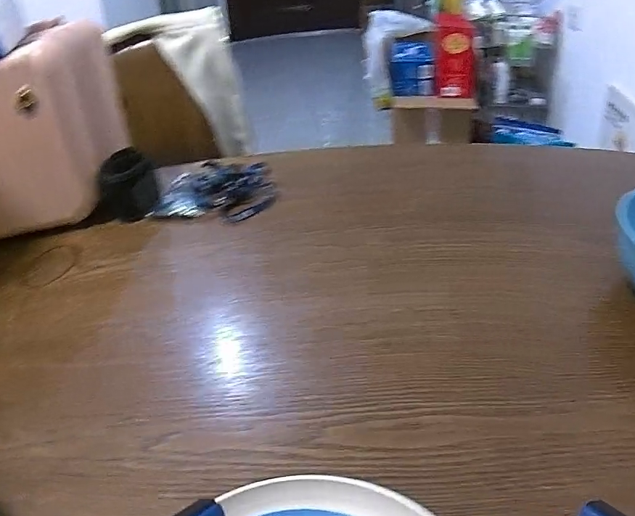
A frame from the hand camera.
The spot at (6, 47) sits 511 millimetres from the camera.
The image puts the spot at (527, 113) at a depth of 2102 millimetres.
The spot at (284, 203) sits 616 millimetres from the camera.
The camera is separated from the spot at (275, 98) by 3334 millimetres.
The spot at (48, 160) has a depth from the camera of 585 millimetres.
